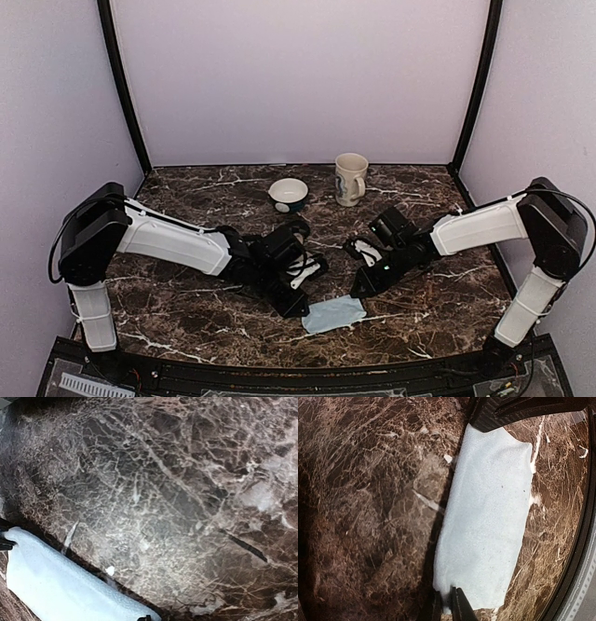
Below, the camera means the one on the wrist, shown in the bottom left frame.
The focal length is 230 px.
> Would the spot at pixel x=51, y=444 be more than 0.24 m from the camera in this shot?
No
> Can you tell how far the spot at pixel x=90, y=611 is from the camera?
0.117 m
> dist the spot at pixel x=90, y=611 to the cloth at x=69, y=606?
0.019 m
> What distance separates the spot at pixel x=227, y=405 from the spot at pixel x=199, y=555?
0.059 m
